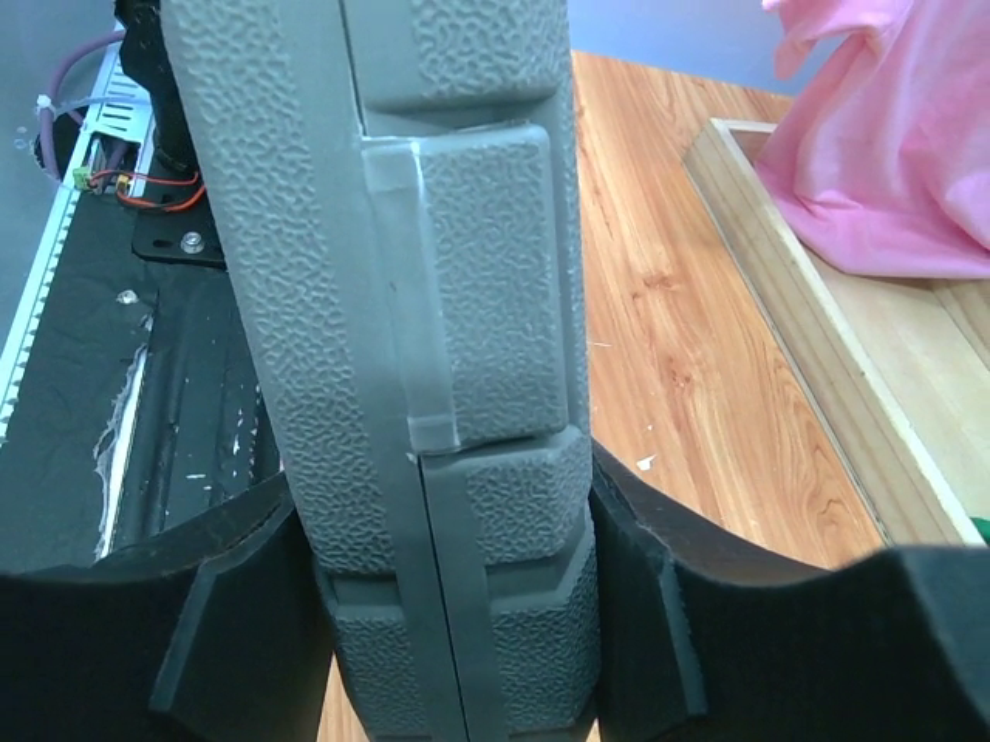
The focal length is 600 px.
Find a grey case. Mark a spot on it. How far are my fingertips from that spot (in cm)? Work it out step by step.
Where the fingertips would meet: at (464, 446), depth ≈ 14.9 cm
Grey case: at (387, 139), depth ≈ 6.8 cm
Ahead = object depth - fingertip depth = 6.8 - 14.9 = -8.1 cm
Right of the fingertips ≈ -0.5 cm
Down from the fingertips ≈ -4.5 cm
Straight-line distance = sqrt(ahead^2 + right^2 + down^2) = sqrt((-8.1)^2 + (-0.5)^2 + (-4.5)^2) = 9.3 cm
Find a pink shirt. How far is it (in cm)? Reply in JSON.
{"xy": [874, 169], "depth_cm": 51.9}
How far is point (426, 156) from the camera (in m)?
0.069
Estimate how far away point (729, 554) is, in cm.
7.5
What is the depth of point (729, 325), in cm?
48.5
